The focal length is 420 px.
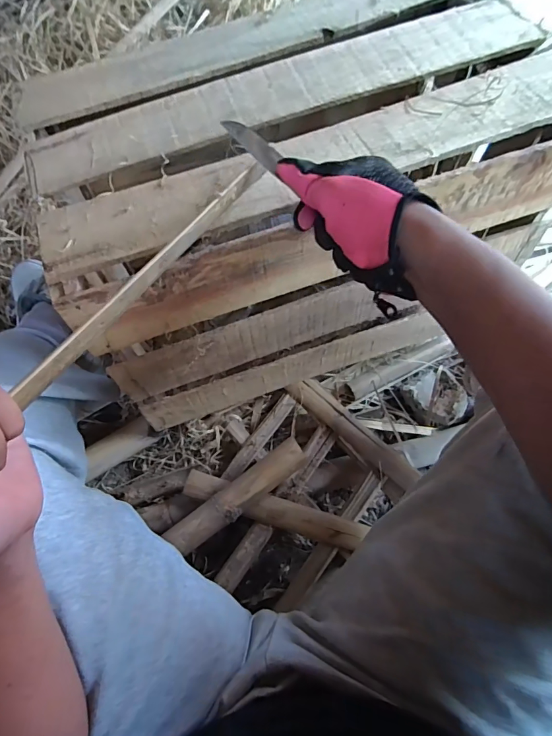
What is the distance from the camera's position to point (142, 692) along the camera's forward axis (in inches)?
12.12

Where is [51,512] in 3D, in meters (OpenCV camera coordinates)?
(-0.189, 0.124, 0.327)

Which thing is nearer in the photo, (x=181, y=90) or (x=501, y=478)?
(x=501, y=478)

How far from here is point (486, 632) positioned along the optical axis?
307 millimetres

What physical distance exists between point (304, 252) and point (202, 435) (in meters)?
0.393

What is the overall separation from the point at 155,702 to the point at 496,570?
297 mm

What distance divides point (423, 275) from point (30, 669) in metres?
0.382

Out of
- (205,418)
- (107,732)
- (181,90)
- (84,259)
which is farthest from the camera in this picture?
(205,418)

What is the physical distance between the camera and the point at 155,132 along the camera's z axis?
0.486 m

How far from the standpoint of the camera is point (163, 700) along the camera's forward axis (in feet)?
1.027

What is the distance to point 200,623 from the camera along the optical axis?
1.225 feet

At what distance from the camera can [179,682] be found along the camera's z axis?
327mm

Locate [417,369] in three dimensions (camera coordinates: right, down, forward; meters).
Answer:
(0.254, 0.012, 0.785)

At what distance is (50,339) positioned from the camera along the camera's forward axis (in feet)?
1.997

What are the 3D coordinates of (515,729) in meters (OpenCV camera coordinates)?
(0.191, 0.291, 0.310)

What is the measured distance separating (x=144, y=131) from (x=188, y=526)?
48.8cm

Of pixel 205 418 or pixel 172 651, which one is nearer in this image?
pixel 172 651

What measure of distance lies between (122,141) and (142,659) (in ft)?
1.694

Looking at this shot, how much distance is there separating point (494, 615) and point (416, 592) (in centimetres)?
5.9

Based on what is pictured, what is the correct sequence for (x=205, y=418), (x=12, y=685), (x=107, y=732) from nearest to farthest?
(x=12, y=685)
(x=107, y=732)
(x=205, y=418)

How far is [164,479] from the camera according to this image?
0.696m

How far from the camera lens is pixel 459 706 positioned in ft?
0.994

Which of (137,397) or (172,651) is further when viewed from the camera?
(137,397)
